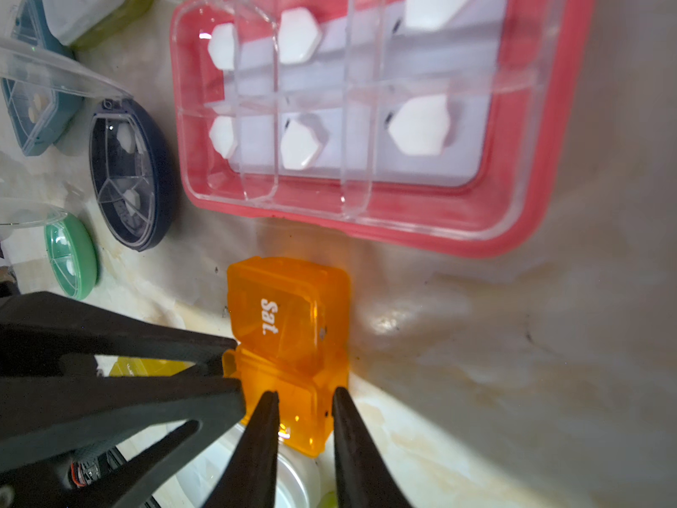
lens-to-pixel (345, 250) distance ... 103 millimeters.
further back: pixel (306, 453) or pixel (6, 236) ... Pixel (6, 236).
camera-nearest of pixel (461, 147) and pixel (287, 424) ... Pixel (461, 147).
